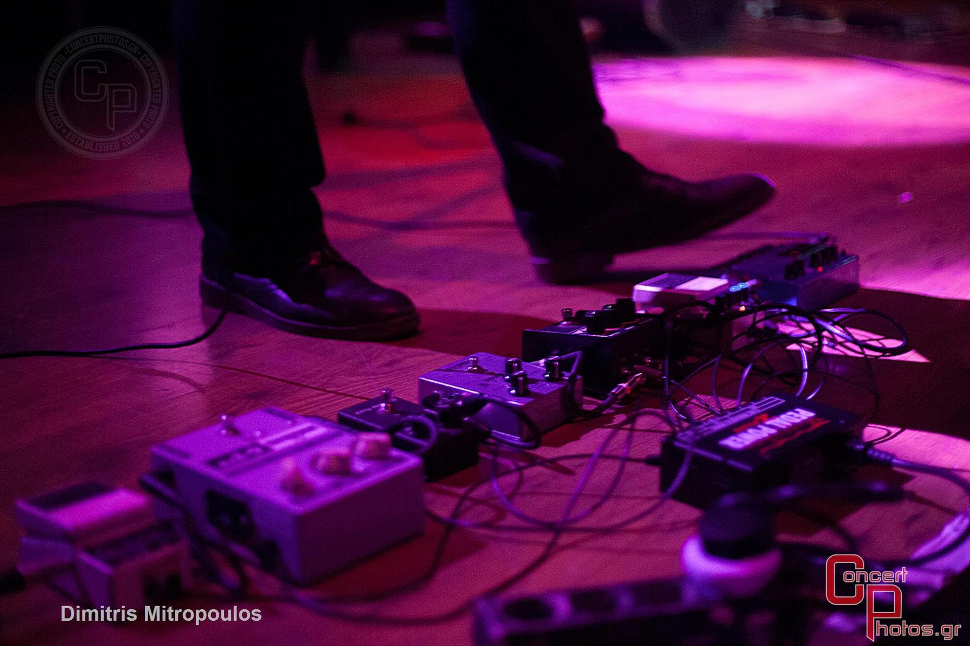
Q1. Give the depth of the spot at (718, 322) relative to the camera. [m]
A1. 1.26 m

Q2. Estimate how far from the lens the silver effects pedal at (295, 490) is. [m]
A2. 0.97 m

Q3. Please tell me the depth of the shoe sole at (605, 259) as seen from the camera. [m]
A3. 1.51 m

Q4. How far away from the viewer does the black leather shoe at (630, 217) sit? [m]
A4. 1.51 m

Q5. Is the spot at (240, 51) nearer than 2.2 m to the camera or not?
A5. yes

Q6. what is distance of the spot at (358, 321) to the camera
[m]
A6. 1.34 m

